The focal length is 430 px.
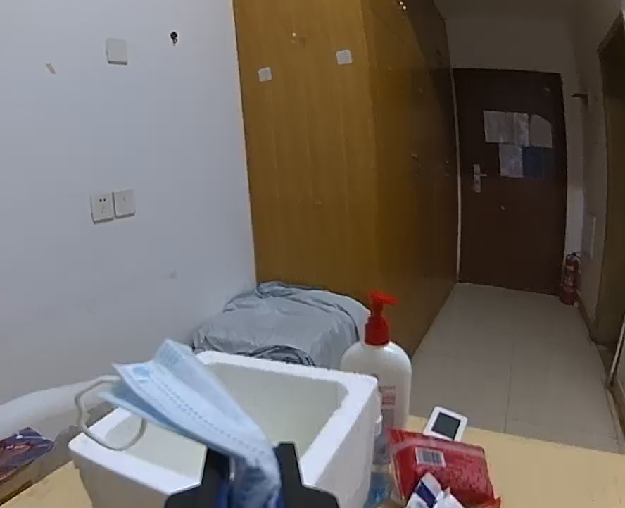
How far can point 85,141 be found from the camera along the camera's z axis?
114.7 centimetres

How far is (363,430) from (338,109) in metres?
1.544

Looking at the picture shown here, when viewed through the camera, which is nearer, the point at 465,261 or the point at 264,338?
the point at 264,338

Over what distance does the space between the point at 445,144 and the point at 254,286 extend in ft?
6.904

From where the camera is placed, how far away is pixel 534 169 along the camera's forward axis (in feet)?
11.701

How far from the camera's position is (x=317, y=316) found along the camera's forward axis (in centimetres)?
162.1

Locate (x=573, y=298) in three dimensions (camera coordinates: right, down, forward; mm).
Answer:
(2366, 265, 3363)

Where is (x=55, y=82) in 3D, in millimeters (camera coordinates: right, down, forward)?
(-709, -544, 1034)

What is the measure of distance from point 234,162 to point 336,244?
1.821 ft

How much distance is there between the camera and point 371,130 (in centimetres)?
163.2

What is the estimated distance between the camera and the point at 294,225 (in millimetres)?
1869

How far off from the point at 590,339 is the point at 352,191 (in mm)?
2253

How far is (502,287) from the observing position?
12.779 feet

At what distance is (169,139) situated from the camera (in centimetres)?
147.0

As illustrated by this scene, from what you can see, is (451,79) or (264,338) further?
(451,79)

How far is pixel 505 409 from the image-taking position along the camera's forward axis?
1868 mm

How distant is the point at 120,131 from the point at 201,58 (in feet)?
1.783

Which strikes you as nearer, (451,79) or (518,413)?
(518,413)

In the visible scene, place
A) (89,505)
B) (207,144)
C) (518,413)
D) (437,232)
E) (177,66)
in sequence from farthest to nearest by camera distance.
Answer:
(437,232), (518,413), (207,144), (177,66), (89,505)

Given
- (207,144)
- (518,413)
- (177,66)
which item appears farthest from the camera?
(518,413)

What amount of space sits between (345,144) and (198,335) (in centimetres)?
94.9

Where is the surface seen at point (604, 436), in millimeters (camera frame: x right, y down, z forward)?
(1417, 740, 1552)

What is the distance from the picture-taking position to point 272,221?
191.5 cm
